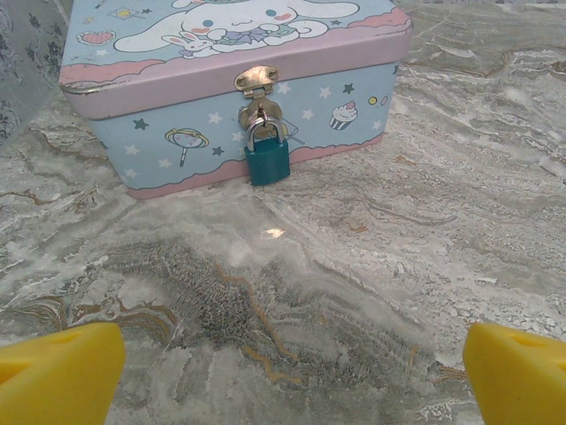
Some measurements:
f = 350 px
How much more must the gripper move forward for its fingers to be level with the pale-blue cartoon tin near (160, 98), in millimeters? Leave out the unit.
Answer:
99
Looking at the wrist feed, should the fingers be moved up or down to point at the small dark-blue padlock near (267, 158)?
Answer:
up
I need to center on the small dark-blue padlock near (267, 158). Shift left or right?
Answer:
left
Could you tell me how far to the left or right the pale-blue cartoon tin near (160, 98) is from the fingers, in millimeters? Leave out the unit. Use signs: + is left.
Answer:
+60
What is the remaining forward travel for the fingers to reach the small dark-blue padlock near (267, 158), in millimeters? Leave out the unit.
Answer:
117
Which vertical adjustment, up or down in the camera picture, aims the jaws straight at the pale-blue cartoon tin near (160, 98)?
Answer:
up
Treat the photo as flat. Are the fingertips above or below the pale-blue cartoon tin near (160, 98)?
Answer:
below
